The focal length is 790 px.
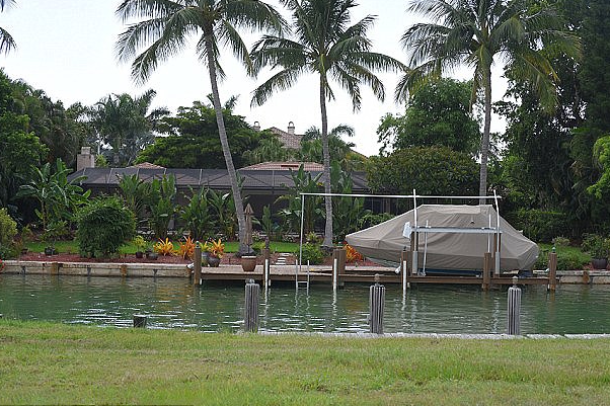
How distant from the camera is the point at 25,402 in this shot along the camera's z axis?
255 inches

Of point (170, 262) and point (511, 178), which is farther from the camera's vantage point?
point (511, 178)

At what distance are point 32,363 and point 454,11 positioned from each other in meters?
25.4

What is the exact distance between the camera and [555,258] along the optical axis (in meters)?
23.7

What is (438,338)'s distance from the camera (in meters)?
11.8

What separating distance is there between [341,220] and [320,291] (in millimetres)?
10945

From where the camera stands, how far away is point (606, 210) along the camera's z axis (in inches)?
1364

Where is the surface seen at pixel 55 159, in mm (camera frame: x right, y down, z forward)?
(-14225, -2481, 45311)

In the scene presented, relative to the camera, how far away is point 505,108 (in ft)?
133

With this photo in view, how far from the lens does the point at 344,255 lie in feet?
80.6

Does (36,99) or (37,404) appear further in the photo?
(36,99)

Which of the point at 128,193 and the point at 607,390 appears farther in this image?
the point at 128,193

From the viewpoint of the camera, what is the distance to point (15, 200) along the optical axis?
1444 inches

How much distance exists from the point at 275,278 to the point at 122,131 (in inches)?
1914

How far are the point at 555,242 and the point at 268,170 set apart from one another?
51.7 feet

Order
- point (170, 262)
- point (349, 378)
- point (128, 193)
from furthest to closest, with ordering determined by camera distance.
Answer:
point (128, 193) > point (170, 262) > point (349, 378)

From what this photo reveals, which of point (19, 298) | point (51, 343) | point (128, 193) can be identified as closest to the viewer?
point (51, 343)

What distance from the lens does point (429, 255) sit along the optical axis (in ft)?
82.1

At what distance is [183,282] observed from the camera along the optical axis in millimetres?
24861

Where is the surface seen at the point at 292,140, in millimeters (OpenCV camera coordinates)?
(-1152, -5720, 72291)

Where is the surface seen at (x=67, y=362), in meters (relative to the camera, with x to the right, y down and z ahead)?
(-2.49, 1.68, 8.33)

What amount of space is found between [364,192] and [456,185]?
17.9 ft

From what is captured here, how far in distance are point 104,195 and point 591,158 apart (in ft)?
69.6
